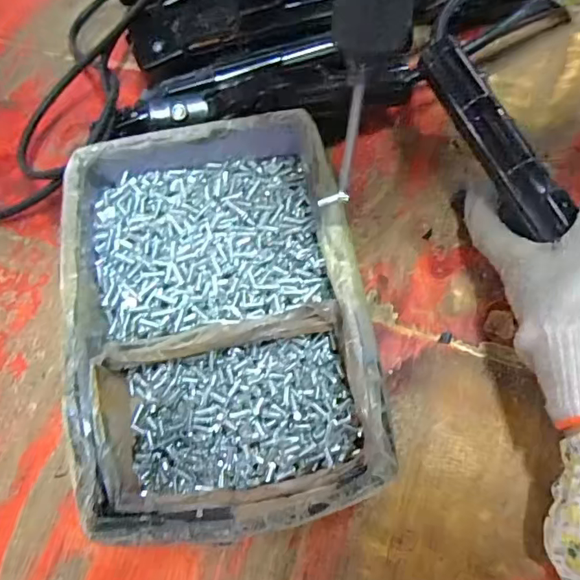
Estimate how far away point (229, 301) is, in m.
0.271
